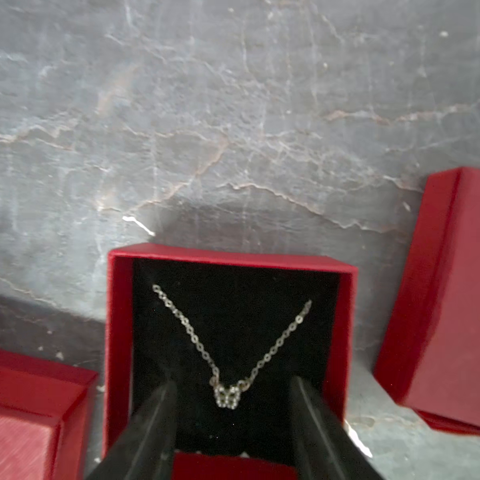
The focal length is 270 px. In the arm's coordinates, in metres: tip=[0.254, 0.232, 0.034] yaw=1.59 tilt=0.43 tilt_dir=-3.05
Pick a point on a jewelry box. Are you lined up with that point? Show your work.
Jewelry box: at (118, 332)
Going straight down, the gripper lands at: (235, 366)
Error right in the picture ~ -0.044 m
Error up in the picture ~ 0.018 m
Picture right, in the arm's axes = (cos(yaw), sin(yaw)) = (cos(1.59), sin(1.59)) = (-0.019, 1.000)
Picture up, in the arm's axes = (-sin(yaw), cos(yaw)) = (-1.000, -0.019)
Move = error right * picture right + error up * picture up = -0.044 * (-0.019, 1.000) + 0.018 * (-1.000, -0.019) = (-0.017, -0.044) m
Goal = tip + move = (0.254, 0.232) + (-0.017, -0.044) = (0.237, 0.188) m
Distance to move = sqrt((-0.017)**2 + (-0.044)**2) = 0.047 m
Lined up (within 0.02 m)? 0.047 >= 0.02, so no
